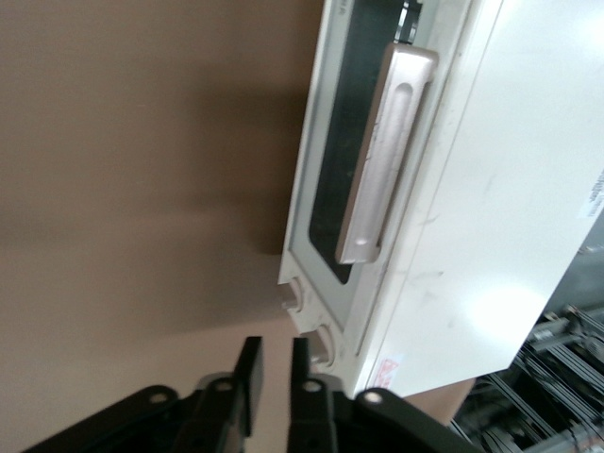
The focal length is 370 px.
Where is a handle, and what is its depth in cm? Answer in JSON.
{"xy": [408, 66], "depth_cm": 18.9}
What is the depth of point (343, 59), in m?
0.292
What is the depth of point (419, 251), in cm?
23.5
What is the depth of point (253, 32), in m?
0.324
